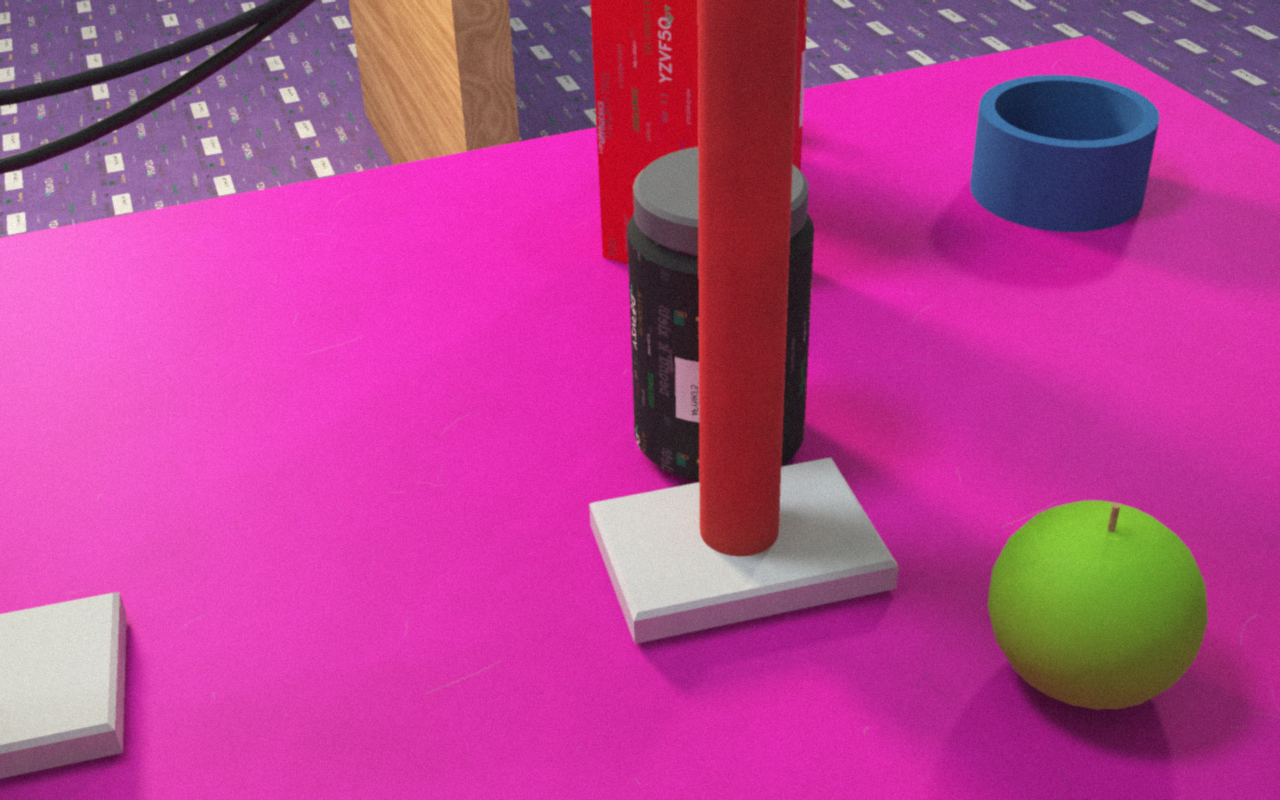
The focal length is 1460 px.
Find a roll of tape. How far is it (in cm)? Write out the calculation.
Location: (1060, 168)
Opposite edges: (975, 143), (1150, 163)
Apparent size = sqrt((1150 - 975)^2 + (163 - 143)^2) = 176 px
Physical size: about 8.9 cm
Depth = focal length * physical size / apparent size = 1460 * 8.9 / 176 = 73.8 cm
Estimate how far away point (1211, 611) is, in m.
0.529
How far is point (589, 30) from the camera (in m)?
2.812
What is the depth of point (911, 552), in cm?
55.9
